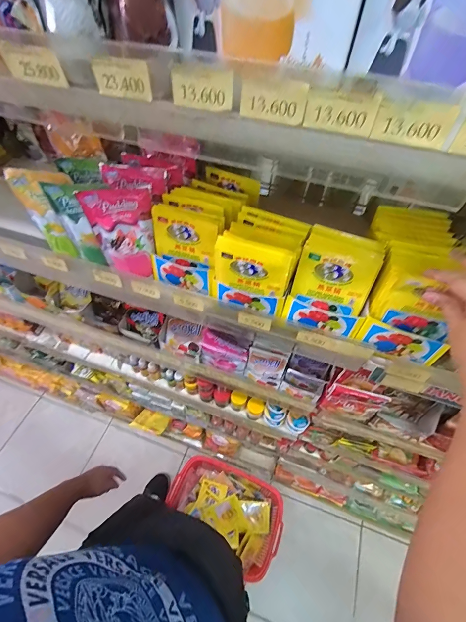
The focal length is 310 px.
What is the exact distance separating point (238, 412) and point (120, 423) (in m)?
0.99

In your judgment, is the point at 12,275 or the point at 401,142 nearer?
the point at 401,142

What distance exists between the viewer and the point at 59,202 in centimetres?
43.1

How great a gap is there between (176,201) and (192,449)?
1.29 metres

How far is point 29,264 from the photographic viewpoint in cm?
57.5

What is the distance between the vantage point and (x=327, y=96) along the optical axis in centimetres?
22.4

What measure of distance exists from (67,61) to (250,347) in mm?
492

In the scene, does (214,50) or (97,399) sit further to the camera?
(97,399)

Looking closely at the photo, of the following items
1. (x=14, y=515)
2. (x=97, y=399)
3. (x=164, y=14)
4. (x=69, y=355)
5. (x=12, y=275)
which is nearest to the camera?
(x=164, y=14)

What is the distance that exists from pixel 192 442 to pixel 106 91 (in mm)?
1377

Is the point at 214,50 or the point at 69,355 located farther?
the point at 69,355

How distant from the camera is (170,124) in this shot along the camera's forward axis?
278 millimetres

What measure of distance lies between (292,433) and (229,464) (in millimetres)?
598

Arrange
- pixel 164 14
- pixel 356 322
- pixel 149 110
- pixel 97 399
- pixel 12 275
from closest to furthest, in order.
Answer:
pixel 164 14
pixel 149 110
pixel 356 322
pixel 12 275
pixel 97 399

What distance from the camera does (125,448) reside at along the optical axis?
5.176ft

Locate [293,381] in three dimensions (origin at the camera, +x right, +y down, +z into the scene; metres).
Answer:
(0.130, 0.152, 0.660)

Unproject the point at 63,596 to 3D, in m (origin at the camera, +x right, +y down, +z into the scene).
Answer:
(-0.140, 0.235, 0.252)

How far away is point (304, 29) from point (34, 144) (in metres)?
0.80

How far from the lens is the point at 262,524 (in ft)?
3.90

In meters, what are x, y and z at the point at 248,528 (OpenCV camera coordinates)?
(0.056, 0.800, 1.128)

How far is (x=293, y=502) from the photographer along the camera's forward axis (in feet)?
4.42

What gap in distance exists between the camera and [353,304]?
432 mm

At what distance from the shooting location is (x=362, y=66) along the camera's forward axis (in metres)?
0.22
